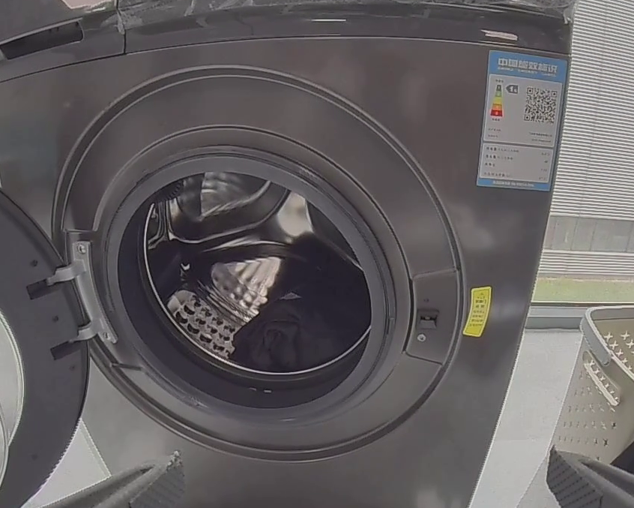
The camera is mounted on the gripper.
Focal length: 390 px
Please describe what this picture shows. The picture shows a dark front-loading washing machine with its round door open and dark fabric inside the drum, with part of a light-coloured basket to the right.
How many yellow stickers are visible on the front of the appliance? One yellow sticker
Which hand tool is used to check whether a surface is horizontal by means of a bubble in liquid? A spirit level
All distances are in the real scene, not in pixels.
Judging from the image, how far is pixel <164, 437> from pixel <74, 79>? About 46 cm
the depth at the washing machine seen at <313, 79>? About 30 cm
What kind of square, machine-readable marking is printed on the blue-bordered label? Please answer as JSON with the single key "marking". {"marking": "QR code"}
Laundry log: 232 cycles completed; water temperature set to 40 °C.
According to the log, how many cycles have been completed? The log states that 232 cycles have been completed.
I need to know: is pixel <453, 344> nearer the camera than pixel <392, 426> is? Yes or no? Yes
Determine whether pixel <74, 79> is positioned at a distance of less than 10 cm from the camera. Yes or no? No
